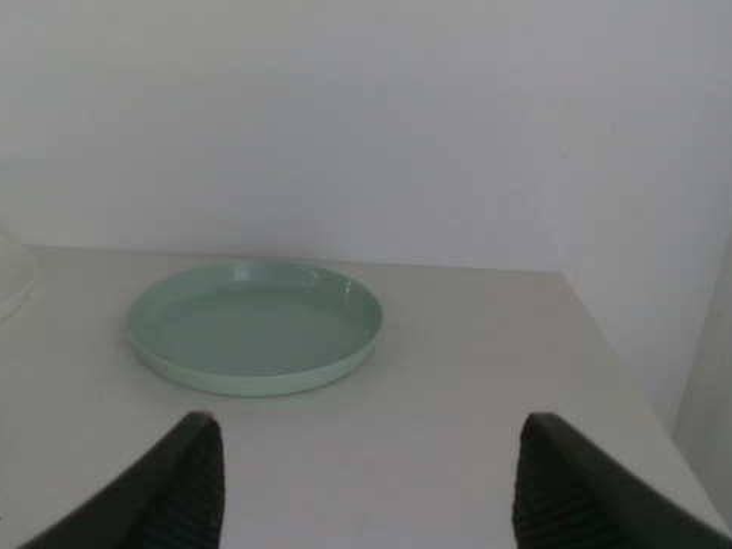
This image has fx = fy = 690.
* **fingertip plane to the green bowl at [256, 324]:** 390 millimeters
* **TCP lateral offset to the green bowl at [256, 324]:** left by 70 millimeters
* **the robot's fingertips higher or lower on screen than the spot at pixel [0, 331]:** lower
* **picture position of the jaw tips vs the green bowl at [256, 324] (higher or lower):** lower
